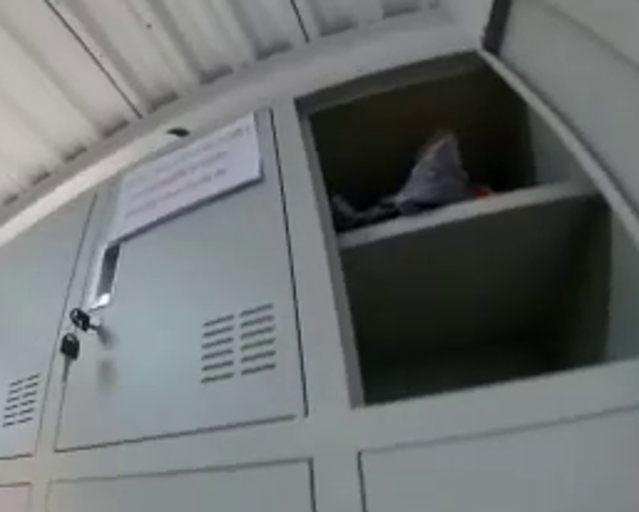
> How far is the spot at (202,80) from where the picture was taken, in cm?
150.4 centimetres
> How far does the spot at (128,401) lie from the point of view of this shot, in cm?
28.4 centimetres
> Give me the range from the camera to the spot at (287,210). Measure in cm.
37.8 centimetres
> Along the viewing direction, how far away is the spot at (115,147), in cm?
145.6 centimetres
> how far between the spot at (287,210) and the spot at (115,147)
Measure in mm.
1392 millimetres
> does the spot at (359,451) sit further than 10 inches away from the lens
no
